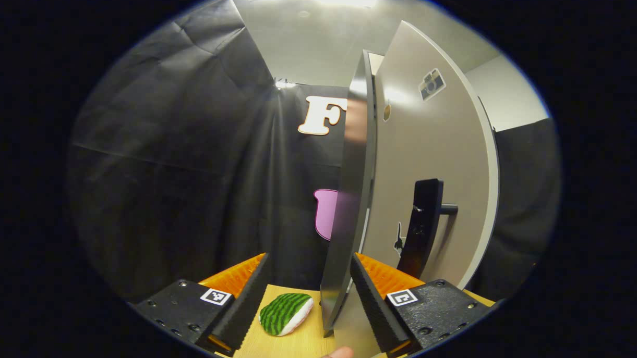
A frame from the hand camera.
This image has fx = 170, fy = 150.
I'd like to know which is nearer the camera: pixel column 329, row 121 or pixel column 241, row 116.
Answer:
Pixel column 241, row 116
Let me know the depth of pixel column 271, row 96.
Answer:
Roughly 32.5 inches
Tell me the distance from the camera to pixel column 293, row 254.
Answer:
Roughly 34.5 inches
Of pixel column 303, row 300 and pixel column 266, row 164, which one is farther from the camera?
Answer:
Pixel column 266, row 164
